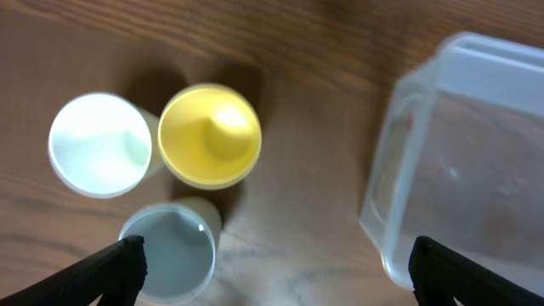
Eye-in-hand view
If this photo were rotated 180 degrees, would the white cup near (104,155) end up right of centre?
yes
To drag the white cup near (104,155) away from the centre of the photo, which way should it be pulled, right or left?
left
